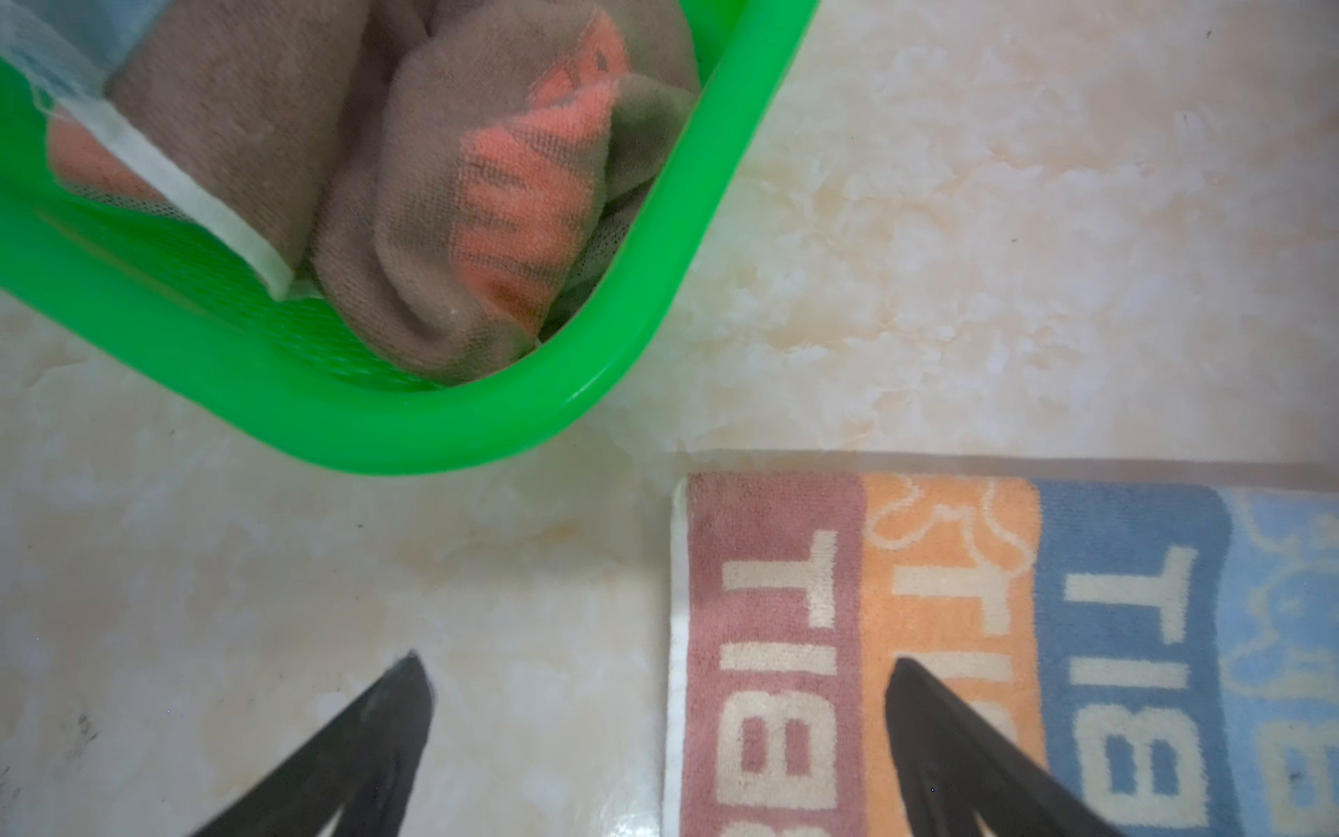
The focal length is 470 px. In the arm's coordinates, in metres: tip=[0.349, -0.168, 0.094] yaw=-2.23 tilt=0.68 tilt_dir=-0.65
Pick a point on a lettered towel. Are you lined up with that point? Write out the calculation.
Lettered towel: at (1127, 617)
Spot straight below the gripper: (651, 609)
Offset right in the picture ~ 0.178 m
Offset up in the picture ~ -0.004 m
Picture right, in the arm's axes = (cos(yaw), sin(yaw)) = (cos(-2.23), sin(-2.23)) = (-0.612, -0.790)
Picture up, in the arm's axes = (-sin(yaw), cos(yaw)) = (0.790, -0.612)
Move = offset right * picture right + offset up * picture up = 0.178 * (-0.612, -0.790) + (-0.004) * (0.790, -0.612) = (-0.112, -0.138) m
New position = tip + move = (0.349, -0.168) + (-0.112, -0.138) = (0.237, -0.306) m
Length of the move = sqrt((-0.112)**2 + (-0.138)**2) = 0.178 m
Lined up (within 0.02 m)? 0.178 >= 0.02, so no
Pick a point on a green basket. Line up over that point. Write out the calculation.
Green basket: at (127, 277)
Spot straight below the gripper: (651, 609)
Offset right in the picture ~ -0.119 m
Offset up in the picture ~ 0.083 m
Picture right, in the arm's axes = (cos(yaw), sin(yaw)) = (cos(-2.23), sin(-2.23)) = (-0.612, -0.790)
Picture up, in the arm's axes = (-sin(yaw), cos(yaw)) = (0.790, -0.612)
Move = offset right * picture right + offset up * picture up = -0.119 * (-0.612, -0.790) + 0.083 * (0.790, -0.612) = (0.138, 0.043) m
New position = tip + move = (0.349, -0.168) + (0.138, 0.043) = (0.487, -0.125) m
Length of the move = sqrt(0.138**2 + 0.043**2) = 0.145 m
Lined up already (within 0.02 m)? 0.145 >= 0.02, so no
